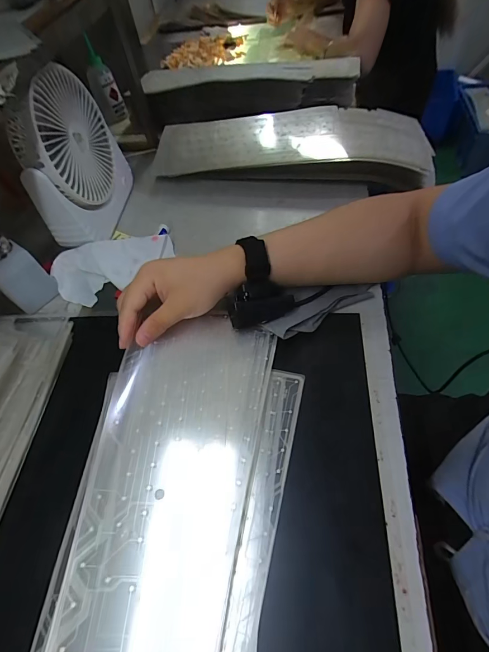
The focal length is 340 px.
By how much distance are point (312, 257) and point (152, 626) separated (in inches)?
13.50

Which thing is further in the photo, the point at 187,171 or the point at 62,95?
the point at 187,171

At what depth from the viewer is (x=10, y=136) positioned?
1.375 feet

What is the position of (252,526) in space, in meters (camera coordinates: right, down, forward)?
(0.007, 0.166, 0.284)

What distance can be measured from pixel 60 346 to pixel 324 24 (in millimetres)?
1641

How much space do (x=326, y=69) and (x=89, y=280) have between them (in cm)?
61.2

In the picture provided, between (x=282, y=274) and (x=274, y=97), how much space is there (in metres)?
0.463

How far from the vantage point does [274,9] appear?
1.311 m

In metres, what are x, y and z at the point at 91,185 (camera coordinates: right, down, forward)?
(-0.218, -0.201, 0.488)

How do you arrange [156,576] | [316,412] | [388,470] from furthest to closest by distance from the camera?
[316,412] > [388,470] > [156,576]

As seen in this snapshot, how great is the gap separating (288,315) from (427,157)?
0.357m

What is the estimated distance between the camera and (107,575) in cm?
25.8

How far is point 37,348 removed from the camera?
1.326 ft

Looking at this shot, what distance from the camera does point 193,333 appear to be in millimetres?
386

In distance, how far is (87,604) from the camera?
24.7cm

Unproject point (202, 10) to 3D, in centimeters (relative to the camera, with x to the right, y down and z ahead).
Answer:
(-17.0, -126.7, 137.1)

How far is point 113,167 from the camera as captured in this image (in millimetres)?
539

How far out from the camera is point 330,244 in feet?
1.188

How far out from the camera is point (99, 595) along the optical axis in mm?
251

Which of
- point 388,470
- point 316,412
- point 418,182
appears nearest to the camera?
point 388,470

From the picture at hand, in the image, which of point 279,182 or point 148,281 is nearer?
point 148,281

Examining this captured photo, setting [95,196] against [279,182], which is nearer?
[95,196]

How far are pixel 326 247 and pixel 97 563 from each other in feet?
1.130
